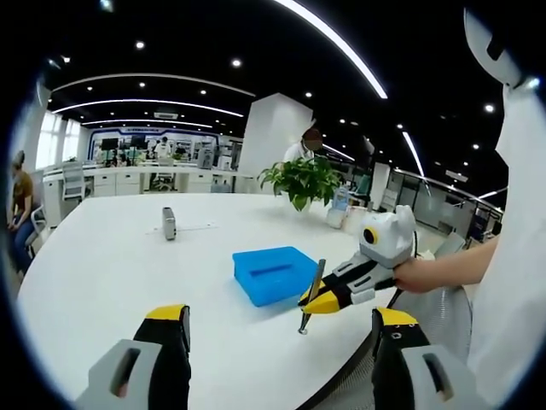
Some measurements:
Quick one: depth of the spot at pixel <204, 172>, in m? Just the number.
2.550

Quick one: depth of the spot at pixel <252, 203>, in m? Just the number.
1.051

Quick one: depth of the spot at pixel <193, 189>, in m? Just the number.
2.518

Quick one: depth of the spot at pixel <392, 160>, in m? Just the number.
5.171

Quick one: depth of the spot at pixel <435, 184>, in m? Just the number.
3.888

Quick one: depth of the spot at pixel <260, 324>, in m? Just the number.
0.261

